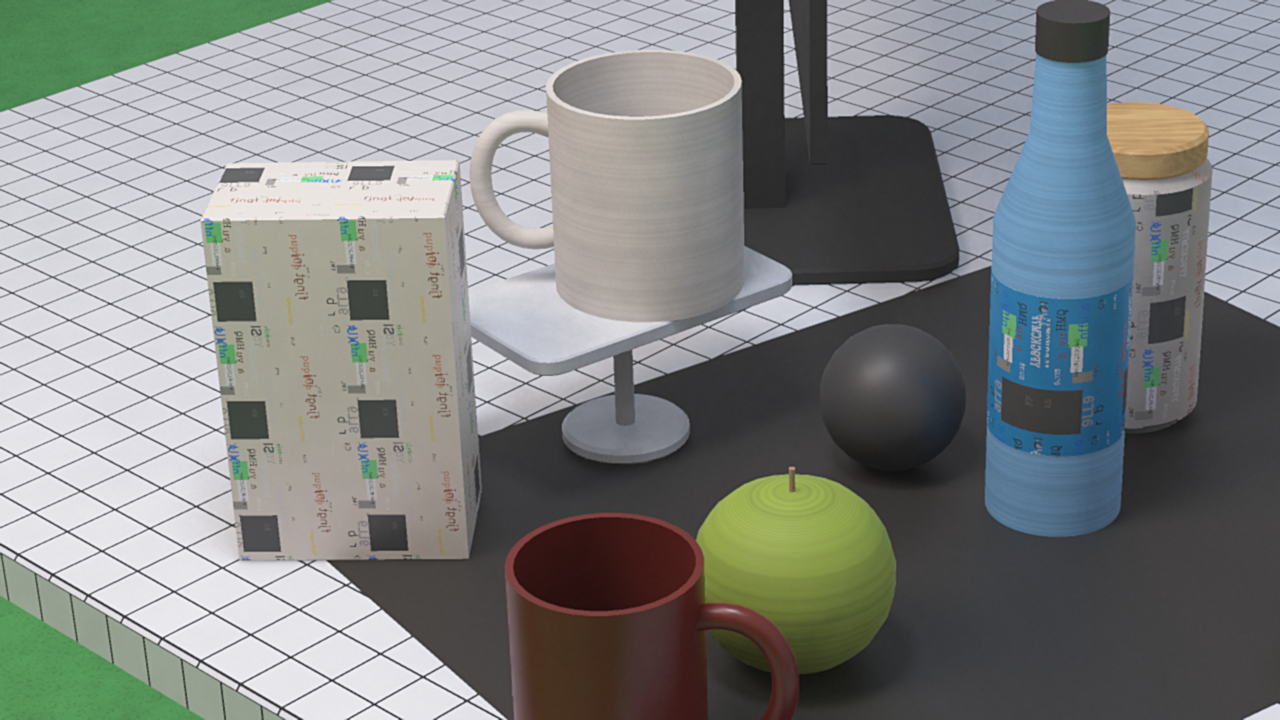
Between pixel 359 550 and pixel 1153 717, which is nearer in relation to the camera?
pixel 1153 717

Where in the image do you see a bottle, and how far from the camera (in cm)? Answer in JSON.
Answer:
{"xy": [1061, 296], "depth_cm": 111.8}

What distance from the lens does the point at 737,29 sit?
143.3 centimetres

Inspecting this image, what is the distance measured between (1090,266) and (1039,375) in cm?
5.5

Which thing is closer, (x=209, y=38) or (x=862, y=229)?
(x=862, y=229)

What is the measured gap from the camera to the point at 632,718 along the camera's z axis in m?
0.971

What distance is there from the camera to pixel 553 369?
116.9 cm

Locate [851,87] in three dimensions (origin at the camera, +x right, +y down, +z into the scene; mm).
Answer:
(132, -170, 1670)

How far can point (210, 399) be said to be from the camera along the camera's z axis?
1.316 metres

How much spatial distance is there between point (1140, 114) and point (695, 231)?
216 mm

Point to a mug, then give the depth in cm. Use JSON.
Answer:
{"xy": [634, 184], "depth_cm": 116.8}

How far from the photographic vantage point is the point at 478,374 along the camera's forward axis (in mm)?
1331

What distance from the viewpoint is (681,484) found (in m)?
1.223

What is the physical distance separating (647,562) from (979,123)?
0.662 meters

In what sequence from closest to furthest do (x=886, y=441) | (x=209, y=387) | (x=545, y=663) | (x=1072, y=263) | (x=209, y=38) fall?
(x=545, y=663) < (x=1072, y=263) < (x=886, y=441) < (x=209, y=387) < (x=209, y=38)

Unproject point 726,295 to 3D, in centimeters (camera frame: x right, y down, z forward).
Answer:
(3.9, -2.9, 121.0)

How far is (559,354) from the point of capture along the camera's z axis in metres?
1.172

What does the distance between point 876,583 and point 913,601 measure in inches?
3.18

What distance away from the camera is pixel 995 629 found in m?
1.105
